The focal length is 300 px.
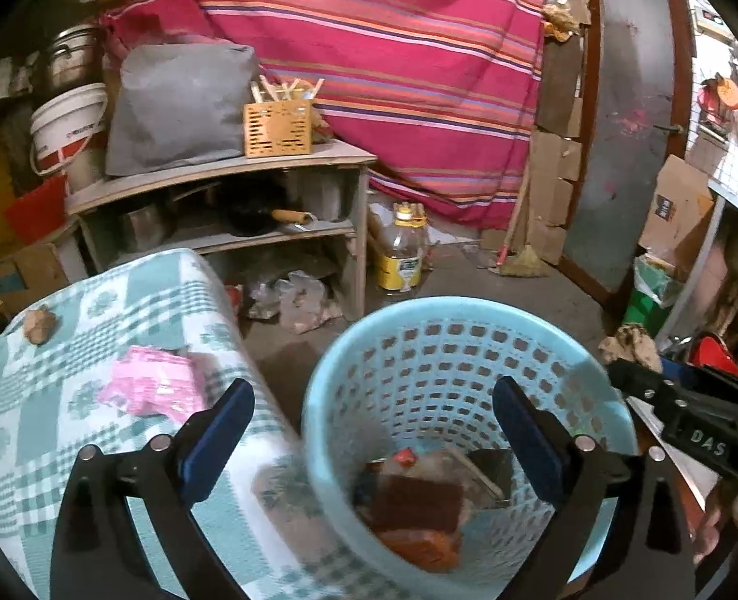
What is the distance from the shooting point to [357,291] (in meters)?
0.86

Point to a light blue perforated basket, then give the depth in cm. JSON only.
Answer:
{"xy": [449, 339], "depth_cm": 28.3}

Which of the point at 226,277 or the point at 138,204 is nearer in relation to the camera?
the point at 138,204

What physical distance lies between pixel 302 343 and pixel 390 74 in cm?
95.7

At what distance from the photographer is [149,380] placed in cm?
14.9

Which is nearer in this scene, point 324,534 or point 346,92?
point 324,534

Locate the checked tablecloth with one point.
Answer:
(106,329)

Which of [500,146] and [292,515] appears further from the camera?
[500,146]

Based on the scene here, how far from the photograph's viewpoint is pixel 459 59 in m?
0.83

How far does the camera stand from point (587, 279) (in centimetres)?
123.8

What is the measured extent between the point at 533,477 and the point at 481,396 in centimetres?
26.2

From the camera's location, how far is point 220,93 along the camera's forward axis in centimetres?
50.0

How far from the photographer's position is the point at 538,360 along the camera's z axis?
0.26m

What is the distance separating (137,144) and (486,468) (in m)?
1.01

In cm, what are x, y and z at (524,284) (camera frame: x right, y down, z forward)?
(73.4, -7.3, 128.1)

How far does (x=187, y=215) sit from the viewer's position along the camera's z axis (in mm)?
779

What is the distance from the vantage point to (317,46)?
67.4 cm

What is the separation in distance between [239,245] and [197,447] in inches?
27.76

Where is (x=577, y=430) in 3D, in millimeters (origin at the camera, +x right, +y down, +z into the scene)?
(193, 121, 208)

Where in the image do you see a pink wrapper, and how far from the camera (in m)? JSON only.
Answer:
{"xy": [152, 385], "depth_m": 0.148}
